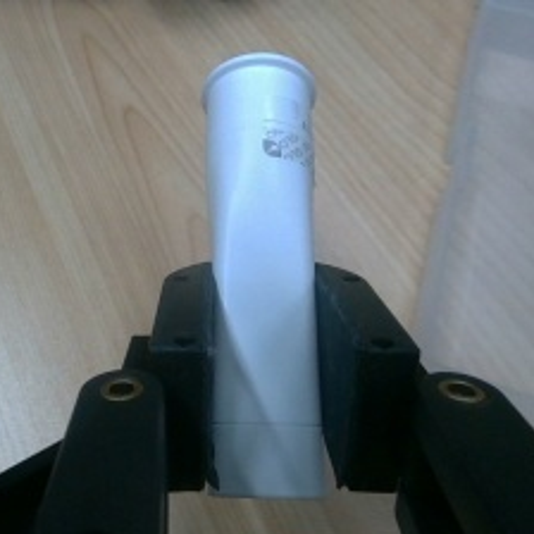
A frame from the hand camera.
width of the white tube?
19 millimetres
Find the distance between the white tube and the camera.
97 millimetres
